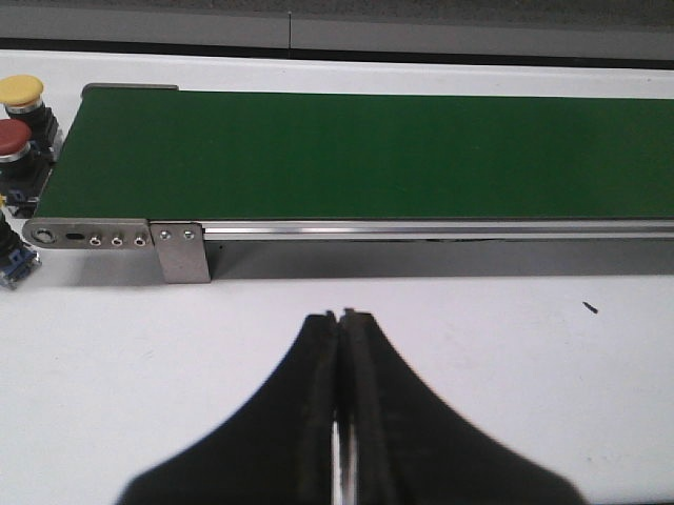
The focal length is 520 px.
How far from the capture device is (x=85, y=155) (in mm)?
387

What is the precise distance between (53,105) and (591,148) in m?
0.51

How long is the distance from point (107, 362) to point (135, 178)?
13.0cm

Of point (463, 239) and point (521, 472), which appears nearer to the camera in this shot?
point (521, 472)

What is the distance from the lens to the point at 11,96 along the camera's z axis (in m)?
0.42

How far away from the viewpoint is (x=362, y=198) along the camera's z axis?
376mm

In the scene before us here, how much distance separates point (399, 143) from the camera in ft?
1.38

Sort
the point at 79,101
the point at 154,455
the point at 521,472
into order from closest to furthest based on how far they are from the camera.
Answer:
the point at 521,472 < the point at 154,455 < the point at 79,101

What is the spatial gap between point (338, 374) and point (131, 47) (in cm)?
59.9

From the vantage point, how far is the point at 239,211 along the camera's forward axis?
359 mm

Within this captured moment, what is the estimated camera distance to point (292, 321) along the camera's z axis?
0.39 m

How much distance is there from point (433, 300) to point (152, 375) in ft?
0.69

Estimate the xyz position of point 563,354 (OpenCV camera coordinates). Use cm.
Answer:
(16.6, 9.2, 38.2)

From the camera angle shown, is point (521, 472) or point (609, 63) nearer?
point (521, 472)

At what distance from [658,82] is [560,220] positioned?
37.9cm

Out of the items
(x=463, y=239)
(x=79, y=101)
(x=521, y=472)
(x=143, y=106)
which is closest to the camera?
(x=521, y=472)

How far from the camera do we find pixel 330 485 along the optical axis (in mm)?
68

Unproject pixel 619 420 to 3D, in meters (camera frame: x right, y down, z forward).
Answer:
(0.190, 0.129, 0.352)

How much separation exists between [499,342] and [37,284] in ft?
1.14

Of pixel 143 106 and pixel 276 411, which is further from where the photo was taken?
pixel 143 106

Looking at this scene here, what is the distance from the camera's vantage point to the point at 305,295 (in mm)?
401

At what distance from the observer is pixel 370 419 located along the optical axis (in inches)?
3.00

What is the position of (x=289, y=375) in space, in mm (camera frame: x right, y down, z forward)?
(-8, 25, 90)
